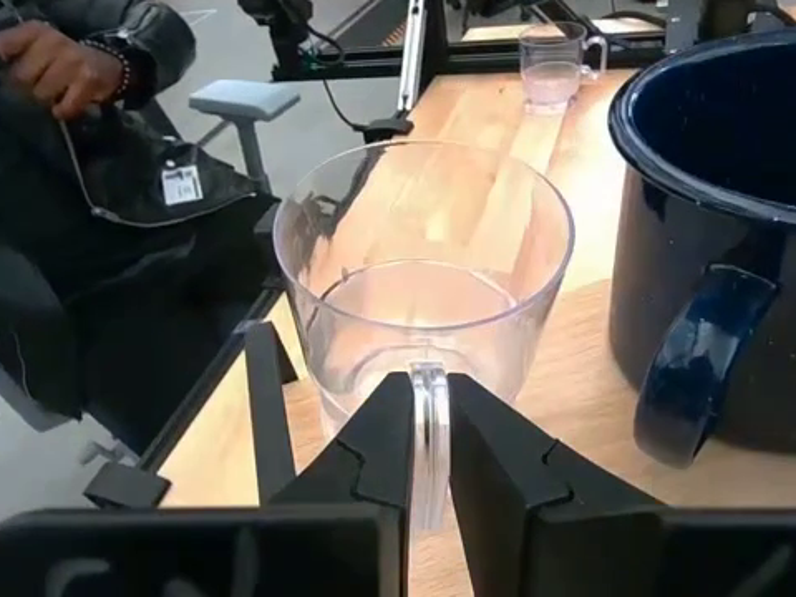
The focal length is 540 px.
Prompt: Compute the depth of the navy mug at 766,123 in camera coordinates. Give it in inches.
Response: approximately 7 in

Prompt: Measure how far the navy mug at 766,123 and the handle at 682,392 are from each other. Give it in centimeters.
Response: approximately 11 cm

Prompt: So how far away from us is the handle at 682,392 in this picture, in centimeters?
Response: approximately 12 cm

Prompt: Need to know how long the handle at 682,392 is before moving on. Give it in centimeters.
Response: approximately 5 cm

